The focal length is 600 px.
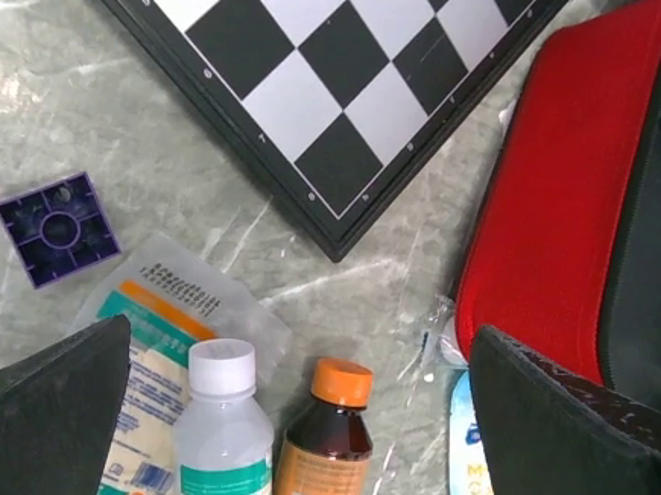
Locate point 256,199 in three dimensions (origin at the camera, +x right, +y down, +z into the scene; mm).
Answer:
(-35, -23, 283)

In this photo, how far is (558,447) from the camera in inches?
3.61

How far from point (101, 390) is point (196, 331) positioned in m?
0.147

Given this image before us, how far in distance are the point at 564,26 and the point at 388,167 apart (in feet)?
0.546

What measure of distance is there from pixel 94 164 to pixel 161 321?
7.3 centimetres

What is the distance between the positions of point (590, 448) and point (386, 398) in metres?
0.264

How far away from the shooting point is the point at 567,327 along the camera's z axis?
26.3 cm

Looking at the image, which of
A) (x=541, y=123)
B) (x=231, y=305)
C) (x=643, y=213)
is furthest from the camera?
(x=643, y=213)

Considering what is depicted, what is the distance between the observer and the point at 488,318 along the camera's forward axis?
304 mm

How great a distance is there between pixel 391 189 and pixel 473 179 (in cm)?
7.5

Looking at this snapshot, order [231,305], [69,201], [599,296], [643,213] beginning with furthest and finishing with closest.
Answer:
[643,213] > [231,305] > [599,296] > [69,201]

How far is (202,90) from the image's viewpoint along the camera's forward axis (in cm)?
24.3

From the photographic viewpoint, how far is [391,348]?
0.336 metres

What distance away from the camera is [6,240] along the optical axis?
0.233 meters

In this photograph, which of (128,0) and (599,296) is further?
(599,296)

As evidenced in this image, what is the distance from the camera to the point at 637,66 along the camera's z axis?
0.286 m

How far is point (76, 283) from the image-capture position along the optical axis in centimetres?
24.8

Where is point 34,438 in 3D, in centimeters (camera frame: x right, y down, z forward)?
(-5.0, 3.2, 9.7)

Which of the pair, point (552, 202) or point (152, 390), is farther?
point (552, 202)

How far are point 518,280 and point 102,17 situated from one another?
22.2 centimetres

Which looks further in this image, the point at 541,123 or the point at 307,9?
the point at 541,123

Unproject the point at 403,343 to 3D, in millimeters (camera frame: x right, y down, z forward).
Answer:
(42, 55, 340)

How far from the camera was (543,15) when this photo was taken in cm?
33.1
